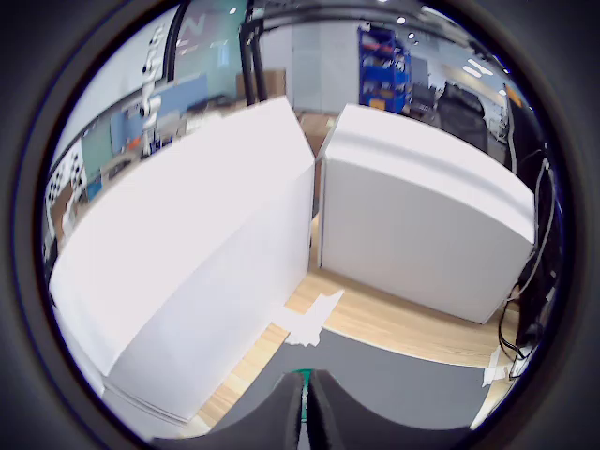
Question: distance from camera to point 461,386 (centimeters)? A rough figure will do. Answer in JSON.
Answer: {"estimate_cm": 22}

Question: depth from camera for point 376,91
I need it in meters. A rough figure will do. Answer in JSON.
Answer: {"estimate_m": 3.28}

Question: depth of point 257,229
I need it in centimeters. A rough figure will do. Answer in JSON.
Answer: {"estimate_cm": 25}

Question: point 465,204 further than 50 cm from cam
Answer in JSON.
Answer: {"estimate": false}

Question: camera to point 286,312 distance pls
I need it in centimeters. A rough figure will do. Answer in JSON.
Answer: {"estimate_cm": 37}

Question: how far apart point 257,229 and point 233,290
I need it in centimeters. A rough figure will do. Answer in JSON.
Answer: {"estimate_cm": 6}

